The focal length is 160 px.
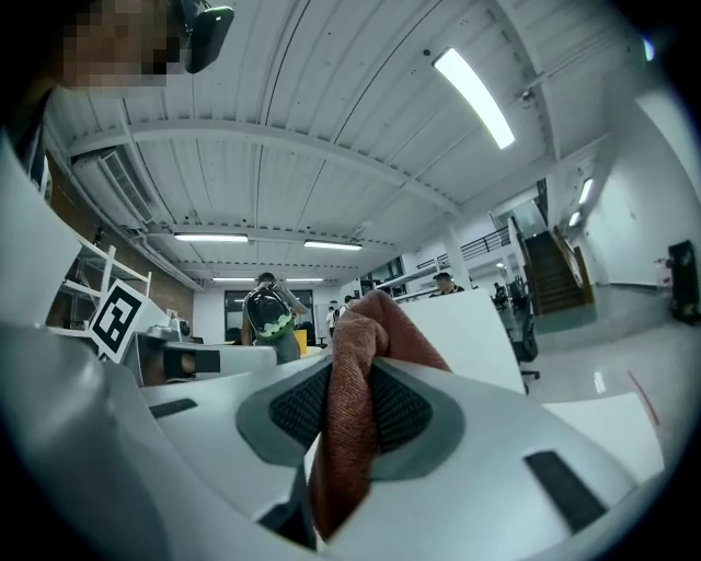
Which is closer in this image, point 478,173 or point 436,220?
point 478,173

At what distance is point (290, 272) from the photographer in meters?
4.532

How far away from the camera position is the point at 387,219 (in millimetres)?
3153

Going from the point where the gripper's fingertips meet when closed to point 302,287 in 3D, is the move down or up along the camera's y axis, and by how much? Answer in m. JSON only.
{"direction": "down", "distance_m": 0.264}

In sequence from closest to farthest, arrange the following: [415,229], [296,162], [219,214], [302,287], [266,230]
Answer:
[296,162], [219,214], [266,230], [415,229], [302,287]

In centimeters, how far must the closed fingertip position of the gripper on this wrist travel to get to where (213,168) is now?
251.9

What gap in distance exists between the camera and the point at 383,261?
4.573 m

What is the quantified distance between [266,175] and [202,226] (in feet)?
5.686

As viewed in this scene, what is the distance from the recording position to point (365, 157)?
1.688 m

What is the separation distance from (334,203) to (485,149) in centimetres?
233.7

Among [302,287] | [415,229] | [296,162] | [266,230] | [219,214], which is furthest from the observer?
[302,287]

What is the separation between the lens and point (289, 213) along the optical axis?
2.568 m

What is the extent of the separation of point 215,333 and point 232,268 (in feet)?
6.576

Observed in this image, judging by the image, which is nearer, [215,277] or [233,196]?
[233,196]

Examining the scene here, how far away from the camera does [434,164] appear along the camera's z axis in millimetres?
1863

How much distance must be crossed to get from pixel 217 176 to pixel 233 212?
0.752 metres

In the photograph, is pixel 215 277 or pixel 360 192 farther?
pixel 215 277

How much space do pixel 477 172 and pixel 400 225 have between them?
178.2cm

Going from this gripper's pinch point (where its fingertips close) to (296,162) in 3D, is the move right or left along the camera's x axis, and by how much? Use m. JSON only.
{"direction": "left", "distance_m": 0.656}

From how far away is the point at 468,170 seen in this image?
6.249 ft

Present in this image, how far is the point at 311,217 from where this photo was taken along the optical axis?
9.127ft

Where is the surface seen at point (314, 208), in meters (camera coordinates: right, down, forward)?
(-0.612, -1.120, 2.571)

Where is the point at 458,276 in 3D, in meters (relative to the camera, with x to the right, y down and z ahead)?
(2.015, -0.004, 2.831)

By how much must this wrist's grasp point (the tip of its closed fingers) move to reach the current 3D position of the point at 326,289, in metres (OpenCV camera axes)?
(-0.787, 0.354, 5.047)

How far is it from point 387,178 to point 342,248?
158.9cm

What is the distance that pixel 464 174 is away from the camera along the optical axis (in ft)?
6.525

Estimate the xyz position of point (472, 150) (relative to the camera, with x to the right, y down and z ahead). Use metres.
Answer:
(1.570, -1.648, 1.558)
